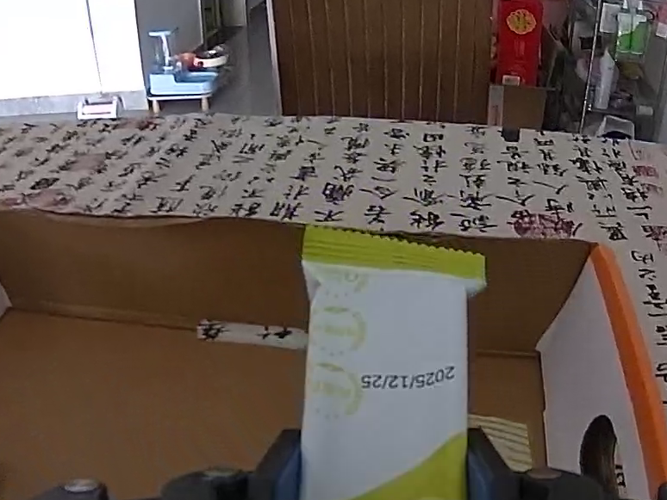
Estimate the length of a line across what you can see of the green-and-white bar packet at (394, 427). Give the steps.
True span ≈ 3.5 cm
Endpoints: (302, 422), (466, 431)
Span in the image = sqrt((466 - 302)^2 + (431 - 422)^2) = 164 px
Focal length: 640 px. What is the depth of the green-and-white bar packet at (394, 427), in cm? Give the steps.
Depth = focal length * true span / span in the image = 640 * 3.5 / 164 = 13.7 cm
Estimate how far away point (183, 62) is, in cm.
269.1
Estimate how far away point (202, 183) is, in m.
0.466
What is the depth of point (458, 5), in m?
1.020
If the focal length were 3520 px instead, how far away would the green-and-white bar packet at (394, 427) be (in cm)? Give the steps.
Depth = focal length * true span / span in the image = 3520 * 3.5 / 164 = 75.1 cm
